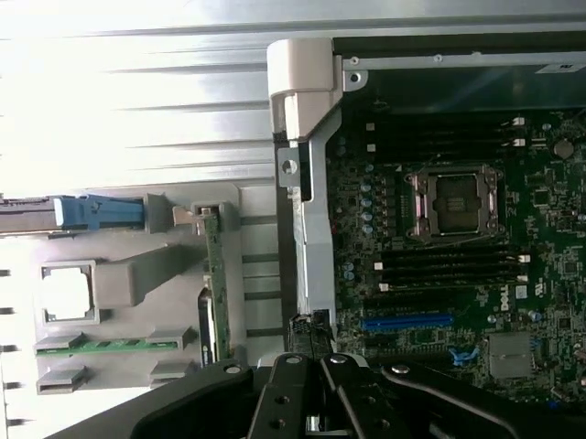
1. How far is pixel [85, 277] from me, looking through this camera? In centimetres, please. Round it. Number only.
35
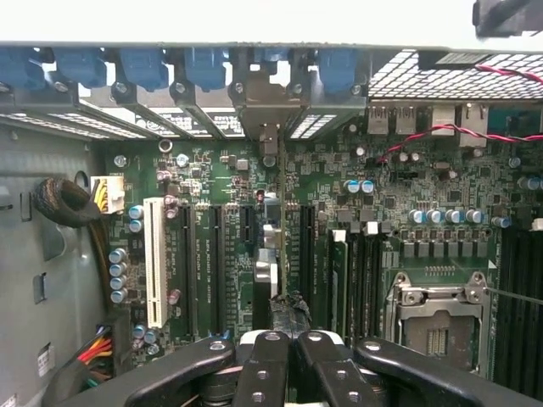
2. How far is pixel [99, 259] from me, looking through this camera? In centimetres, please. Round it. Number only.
22
